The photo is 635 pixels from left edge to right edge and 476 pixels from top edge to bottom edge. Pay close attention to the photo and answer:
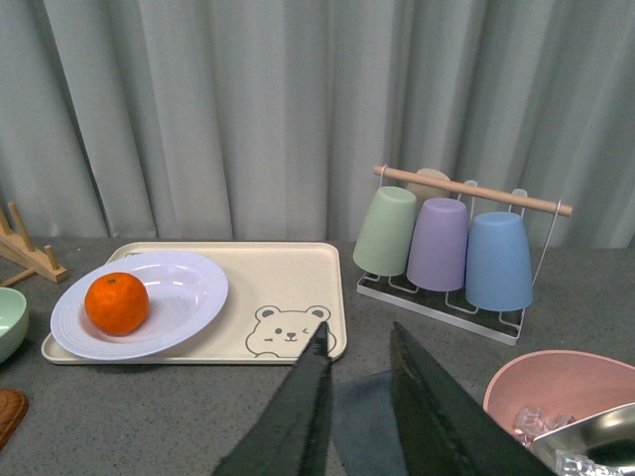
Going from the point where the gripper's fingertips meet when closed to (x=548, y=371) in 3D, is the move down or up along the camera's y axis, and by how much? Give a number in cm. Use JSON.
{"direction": "down", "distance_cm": 10.2}

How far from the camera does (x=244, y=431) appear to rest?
0.406 m

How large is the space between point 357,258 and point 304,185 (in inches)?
7.57

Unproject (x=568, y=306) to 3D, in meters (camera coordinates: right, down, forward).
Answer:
(0.376, 0.096, 0.590)

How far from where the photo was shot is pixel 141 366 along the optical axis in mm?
484

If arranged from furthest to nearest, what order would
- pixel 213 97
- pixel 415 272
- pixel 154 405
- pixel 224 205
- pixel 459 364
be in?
pixel 224 205 → pixel 213 97 → pixel 415 272 → pixel 459 364 → pixel 154 405

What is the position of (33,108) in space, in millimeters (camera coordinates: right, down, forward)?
(-453, -214, 622)

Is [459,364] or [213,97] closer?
[459,364]

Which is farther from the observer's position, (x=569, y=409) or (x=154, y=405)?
(x=154, y=405)

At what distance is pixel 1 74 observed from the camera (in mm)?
594

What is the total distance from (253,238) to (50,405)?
415 millimetres

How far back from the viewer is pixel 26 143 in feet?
2.134

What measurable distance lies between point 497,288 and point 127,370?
0.461m

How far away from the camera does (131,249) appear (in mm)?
717

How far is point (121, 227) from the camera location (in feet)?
2.432

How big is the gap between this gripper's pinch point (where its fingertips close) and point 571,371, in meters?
0.380

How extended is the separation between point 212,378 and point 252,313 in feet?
0.398

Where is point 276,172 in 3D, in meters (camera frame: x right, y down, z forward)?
(-0.072, -0.122, 0.678)

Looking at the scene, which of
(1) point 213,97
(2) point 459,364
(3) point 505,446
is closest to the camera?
(3) point 505,446

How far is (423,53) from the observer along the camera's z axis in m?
0.629

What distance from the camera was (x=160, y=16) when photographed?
549 mm

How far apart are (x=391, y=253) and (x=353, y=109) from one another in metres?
0.262

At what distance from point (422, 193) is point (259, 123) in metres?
0.282

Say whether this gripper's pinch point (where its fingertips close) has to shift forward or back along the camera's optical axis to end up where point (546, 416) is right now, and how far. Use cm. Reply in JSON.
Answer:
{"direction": "forward", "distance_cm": 28.6}

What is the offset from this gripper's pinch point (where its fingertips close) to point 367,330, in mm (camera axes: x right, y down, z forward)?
(60, 98, 443)

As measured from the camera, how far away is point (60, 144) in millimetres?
655

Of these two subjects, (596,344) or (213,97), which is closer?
(596,344)
